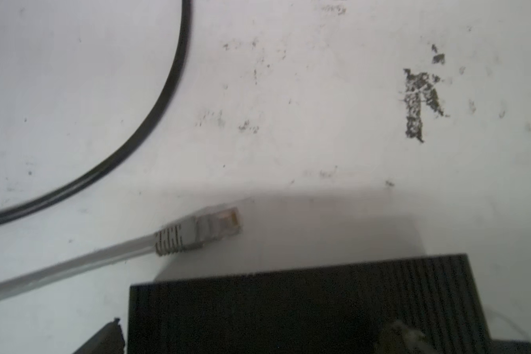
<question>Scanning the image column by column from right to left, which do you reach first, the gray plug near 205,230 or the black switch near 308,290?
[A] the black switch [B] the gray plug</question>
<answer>A</answer>
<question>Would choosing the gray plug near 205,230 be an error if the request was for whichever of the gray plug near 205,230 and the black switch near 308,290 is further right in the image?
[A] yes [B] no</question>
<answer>A</answer>
